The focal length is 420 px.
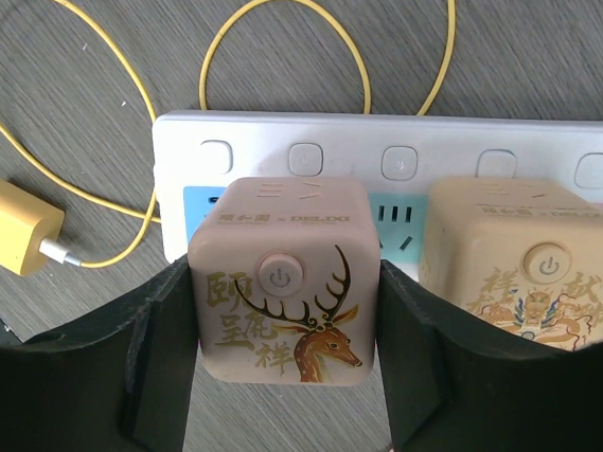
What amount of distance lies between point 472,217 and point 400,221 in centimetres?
5.8

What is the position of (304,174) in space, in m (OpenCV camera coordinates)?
(0.001, -0.024, 0.190)

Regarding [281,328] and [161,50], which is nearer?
[281,328]

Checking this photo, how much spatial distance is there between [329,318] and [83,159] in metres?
0.187

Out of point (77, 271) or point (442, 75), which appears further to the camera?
point (77, 271)

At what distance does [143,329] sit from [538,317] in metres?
0.124

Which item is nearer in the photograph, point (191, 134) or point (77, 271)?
point (191, 134)

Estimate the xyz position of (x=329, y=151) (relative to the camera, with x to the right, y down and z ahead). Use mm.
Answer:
(12, -33, 185)

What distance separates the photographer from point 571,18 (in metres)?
0.187

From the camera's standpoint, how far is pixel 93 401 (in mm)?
66

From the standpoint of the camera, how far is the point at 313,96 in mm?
211

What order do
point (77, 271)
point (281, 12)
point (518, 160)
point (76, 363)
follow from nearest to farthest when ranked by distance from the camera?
1. point (76, 363)
2. point (518, 160)
3. point (281, 12)
4. point (77, 271)

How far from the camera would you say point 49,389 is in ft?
0.179

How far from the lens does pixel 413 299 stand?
0.340 ft

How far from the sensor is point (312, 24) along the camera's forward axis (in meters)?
0.201

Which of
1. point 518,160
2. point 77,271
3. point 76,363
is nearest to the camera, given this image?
point 76,363

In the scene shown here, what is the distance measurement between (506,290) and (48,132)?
24.6 cm

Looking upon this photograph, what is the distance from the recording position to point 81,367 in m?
0.062

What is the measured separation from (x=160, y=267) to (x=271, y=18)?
0.511 ft

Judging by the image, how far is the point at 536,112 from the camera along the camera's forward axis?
20.2 cm

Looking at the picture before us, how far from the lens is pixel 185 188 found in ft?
0.647

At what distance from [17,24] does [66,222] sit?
0.368ft

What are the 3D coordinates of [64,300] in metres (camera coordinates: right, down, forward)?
(-0.156, 0.049, 0.270)
